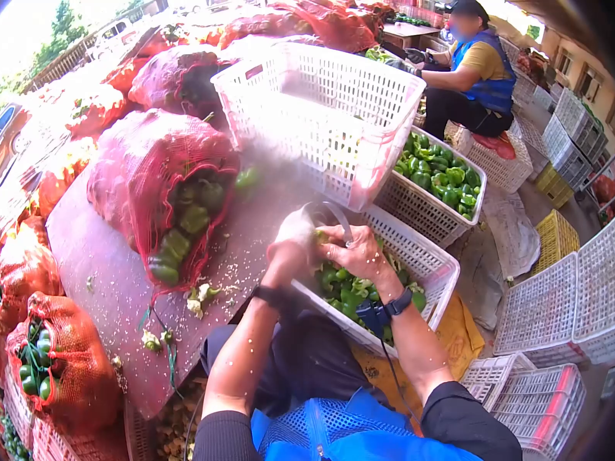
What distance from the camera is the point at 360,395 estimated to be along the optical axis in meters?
0.347

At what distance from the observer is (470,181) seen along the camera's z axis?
790 millimetres

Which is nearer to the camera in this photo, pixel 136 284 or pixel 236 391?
pixel 236 391

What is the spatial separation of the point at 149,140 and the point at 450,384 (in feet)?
2.690

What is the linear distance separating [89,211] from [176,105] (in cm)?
59.8

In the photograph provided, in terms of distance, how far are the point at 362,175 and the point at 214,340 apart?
494 millimetres

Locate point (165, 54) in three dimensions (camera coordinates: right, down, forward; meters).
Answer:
(-0.605, -0.796, 0.685)

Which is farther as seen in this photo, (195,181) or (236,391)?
(195,181)

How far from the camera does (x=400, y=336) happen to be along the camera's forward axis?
366mm

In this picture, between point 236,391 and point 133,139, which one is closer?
point 236,391

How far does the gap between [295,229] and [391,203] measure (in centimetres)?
67.1

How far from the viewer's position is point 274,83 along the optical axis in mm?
724

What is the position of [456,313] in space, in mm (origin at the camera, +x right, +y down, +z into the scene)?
(631, 338, 797)

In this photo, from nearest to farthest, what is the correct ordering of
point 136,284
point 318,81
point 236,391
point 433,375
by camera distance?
point 236,391, point 433,375, point 136,284, point 318,81

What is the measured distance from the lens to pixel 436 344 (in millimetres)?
345

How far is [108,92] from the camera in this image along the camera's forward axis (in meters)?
0.886

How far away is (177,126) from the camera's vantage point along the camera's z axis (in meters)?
0.522

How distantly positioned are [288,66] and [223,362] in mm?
901

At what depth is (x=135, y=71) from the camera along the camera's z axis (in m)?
1.019

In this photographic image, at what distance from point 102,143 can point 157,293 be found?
25.51 inches

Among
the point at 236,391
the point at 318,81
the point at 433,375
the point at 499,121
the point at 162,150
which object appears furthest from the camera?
the point at 499,121

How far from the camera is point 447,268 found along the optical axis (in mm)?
667

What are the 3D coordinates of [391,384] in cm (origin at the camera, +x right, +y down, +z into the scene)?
(33.5, 58.0, 72.2)
